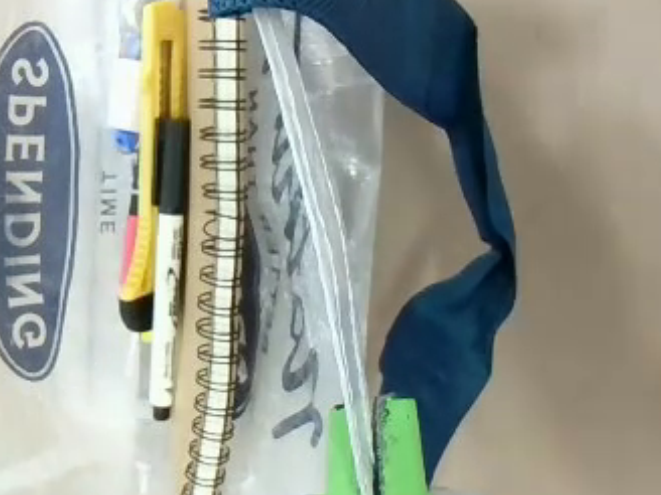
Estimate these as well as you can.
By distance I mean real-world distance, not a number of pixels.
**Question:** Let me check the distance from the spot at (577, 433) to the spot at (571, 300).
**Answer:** about 6.0 centimetres

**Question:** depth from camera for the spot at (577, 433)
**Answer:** about 30.8 centimetres

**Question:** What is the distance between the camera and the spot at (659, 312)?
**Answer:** about 29.7 centimetres

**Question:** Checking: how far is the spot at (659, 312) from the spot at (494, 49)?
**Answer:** about 13.4 centimetres

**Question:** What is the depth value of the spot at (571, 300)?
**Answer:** about 30.5 centimetres

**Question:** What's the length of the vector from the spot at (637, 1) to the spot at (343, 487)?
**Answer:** about 26.3 centimetres

